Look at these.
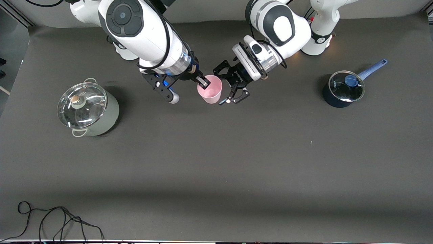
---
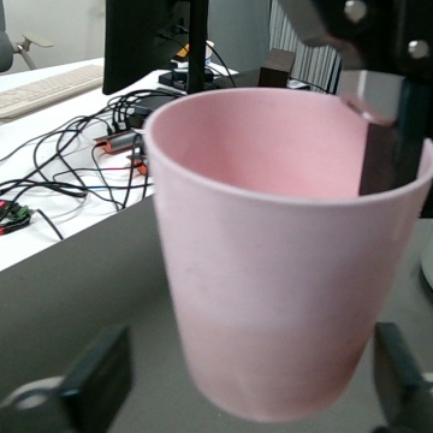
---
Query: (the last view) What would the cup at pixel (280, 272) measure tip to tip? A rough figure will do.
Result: Approx. 0.11 meters
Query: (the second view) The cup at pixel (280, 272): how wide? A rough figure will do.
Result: Approx. 0.07 meters
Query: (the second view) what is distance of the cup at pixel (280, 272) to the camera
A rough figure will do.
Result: Approx. 0.11 meters
